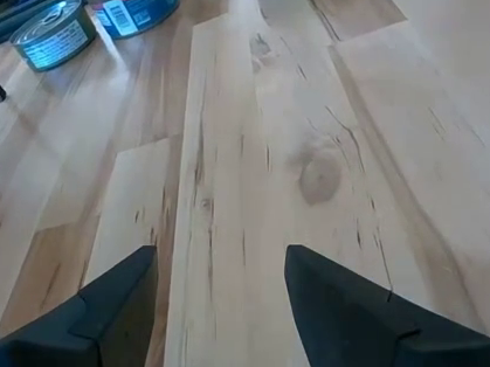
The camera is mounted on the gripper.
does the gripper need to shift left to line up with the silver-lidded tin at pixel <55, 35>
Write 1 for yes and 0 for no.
1

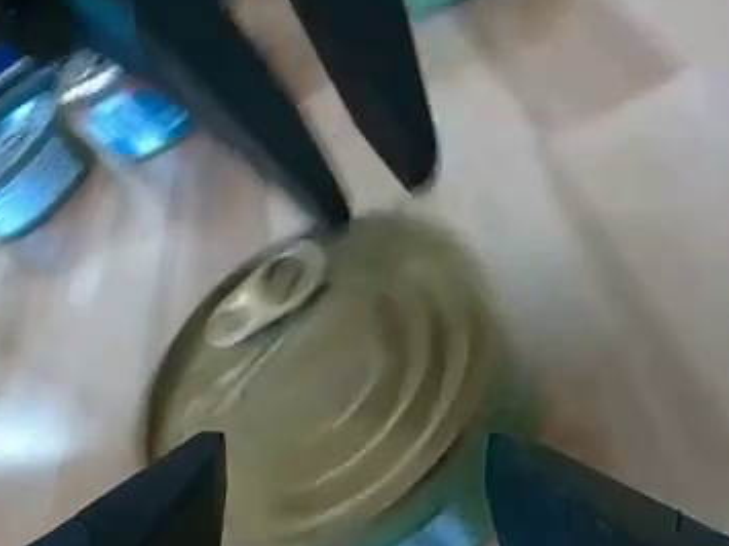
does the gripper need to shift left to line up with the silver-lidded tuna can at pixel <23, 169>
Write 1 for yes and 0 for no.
1

